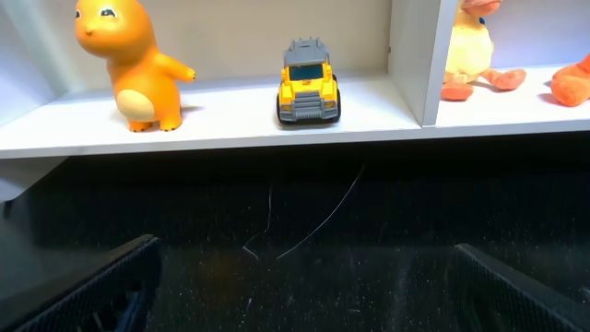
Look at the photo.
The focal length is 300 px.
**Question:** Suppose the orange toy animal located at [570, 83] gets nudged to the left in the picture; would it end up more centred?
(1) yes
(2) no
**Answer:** 1

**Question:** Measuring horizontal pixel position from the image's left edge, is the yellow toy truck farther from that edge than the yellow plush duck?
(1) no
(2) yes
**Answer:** 1

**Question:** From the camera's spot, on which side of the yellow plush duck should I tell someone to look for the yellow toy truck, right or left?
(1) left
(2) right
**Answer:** 1

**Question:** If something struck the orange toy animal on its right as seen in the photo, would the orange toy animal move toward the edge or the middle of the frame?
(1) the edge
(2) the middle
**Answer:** 2

